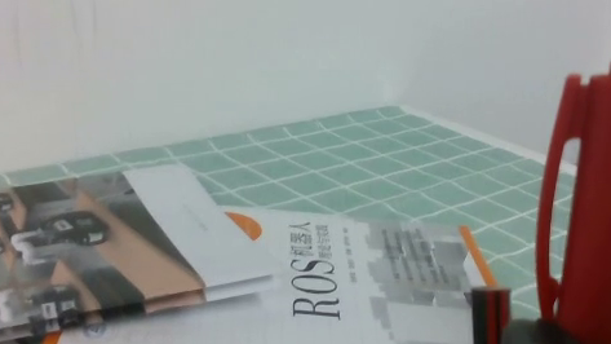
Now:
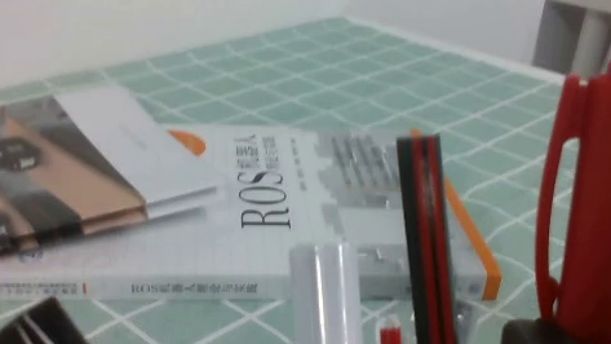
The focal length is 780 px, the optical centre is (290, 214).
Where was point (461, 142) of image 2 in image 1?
[509, 241]
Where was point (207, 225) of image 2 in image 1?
[260, 311]
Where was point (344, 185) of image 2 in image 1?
[393, 279]
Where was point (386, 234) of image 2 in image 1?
[432, 333]
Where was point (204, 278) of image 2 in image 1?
out of view
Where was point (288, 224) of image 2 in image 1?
[338, 315]
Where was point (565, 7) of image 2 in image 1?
out of view
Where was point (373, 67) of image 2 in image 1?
[425, 159]
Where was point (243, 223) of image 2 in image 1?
[295, 311]
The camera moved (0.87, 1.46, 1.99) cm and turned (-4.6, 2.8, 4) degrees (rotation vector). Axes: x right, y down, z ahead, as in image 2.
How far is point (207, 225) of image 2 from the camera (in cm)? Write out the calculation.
In image 1: (260, 311)
Lens distortion: small
Corrected for the turn = (260, 311) rotated by (4.6, -2.8, -4) degrees = (227, 251)
Disparity in y = 251 − 225 = 26 px
Pixels from centre = 251 − 214 = 37 px
Depth = (focal length × move down − pixels from centre × move ahead) / disparity = (780 × 1.46 − 37 × 1.99) / 26 = (1138.8 − 73.63) / 26 = 1065.17 / 26 = 41.0 cm
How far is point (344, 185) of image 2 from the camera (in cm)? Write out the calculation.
In image 1: (393, 279)
Lens distortion: small
Corrected for the turn = (393, 279) rotated by (4.6, -2.8, -4) degrees = (356, 210)
Disparity in y = 210 − 185 = 25 px
Pixels from centre = 210 − 214 = -4 px
Depth = (focal length × move down − pixels from centre × move ahead) / disparity = (780 × 1.46 − (-4) × 1.99) / 25 = (1138.8 − (-7.96)) / 25 = 1146.76 / 25 = 45.9 cm
